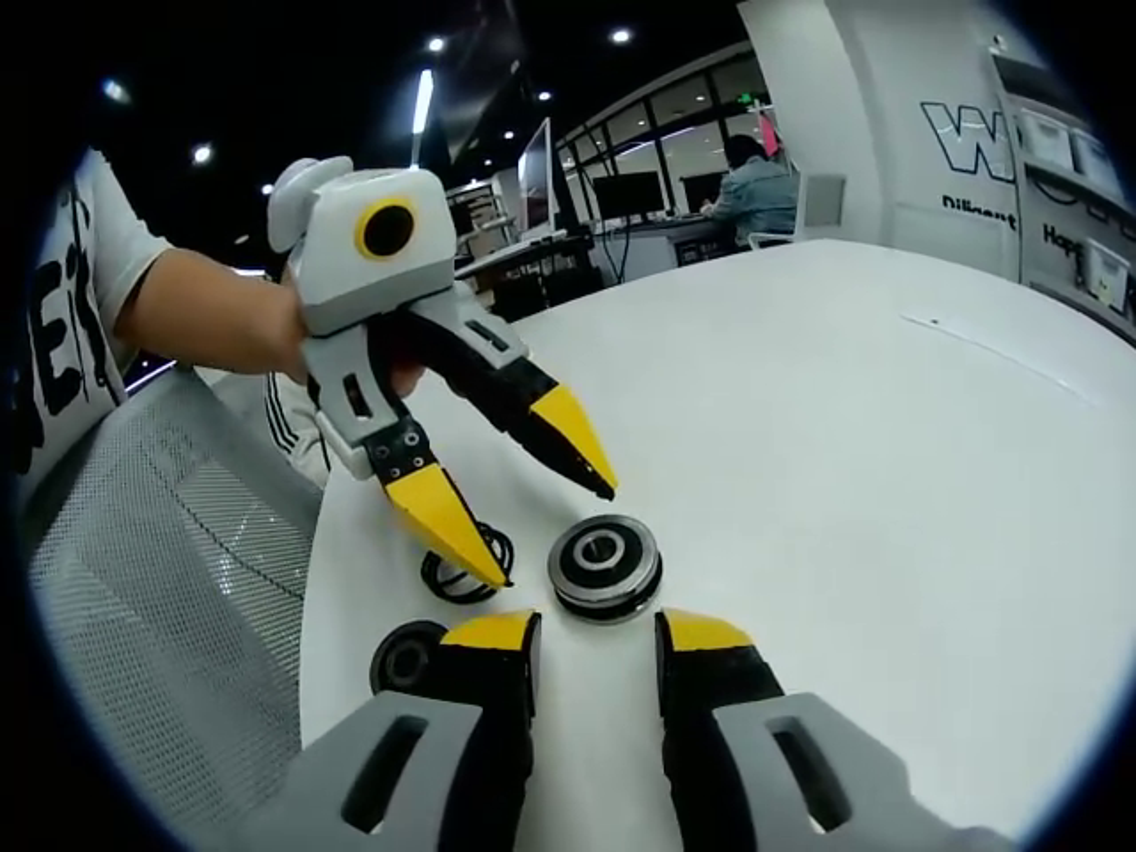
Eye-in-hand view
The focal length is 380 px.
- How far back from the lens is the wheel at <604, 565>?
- Its depth is about 12.8 cm.
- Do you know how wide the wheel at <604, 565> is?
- It measures about 4.0 cm.
